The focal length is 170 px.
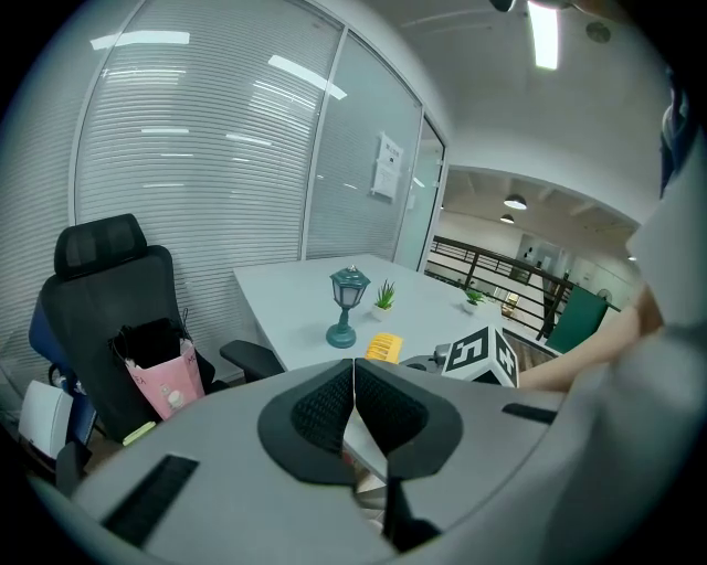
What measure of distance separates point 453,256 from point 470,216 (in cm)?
137.1

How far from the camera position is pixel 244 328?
2.690 ft

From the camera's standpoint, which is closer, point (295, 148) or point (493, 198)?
point (295, 148)

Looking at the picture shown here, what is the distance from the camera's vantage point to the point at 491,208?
2.796m

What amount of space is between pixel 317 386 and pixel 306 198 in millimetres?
937

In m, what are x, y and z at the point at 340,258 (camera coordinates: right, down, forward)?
(-0.077, -0.143, 1.093)

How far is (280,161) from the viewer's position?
666 mm

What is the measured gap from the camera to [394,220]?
153.3 cm

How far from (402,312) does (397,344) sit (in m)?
0.396

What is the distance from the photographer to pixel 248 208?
65.2 centimetres

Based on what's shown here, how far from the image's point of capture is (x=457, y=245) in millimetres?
2588

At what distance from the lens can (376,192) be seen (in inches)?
47.77

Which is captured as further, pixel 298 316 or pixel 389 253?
pixel 389 253

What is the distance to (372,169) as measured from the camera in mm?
1099

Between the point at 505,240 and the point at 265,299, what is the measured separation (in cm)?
439.2

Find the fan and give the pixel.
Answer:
[382,347]

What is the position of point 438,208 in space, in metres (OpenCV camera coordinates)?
(1.278, -1.084, 2.225)

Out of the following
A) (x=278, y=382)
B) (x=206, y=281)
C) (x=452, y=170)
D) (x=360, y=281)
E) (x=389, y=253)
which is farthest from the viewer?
(x=452, y=170)
